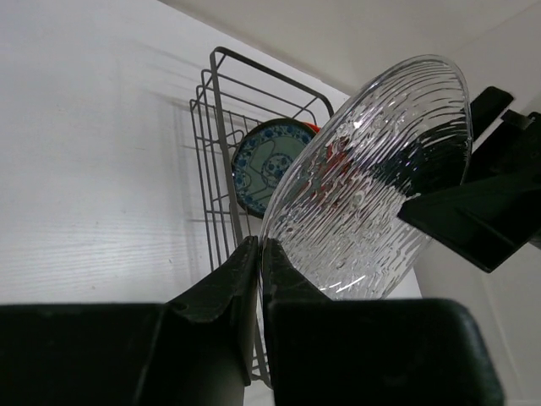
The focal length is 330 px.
Please tell me whether the surface at column 231, row 356 or the dish rack @ column 221, row 127 is farther from the camera. Answer: the dish rack @ column 221, row 127
Camera distance of the teal-patterned plate @ column 262, row 165 in centimetres? Answer: 48.8 centimeters
For this image, determine the depth of the surface at column 232, row 351. Give it in centimetres. Answer: 7.1 centimeters
What's the distance to the surface at column 110, row 99 from the camera position in centimetres? Answer: 40.9 centimeters
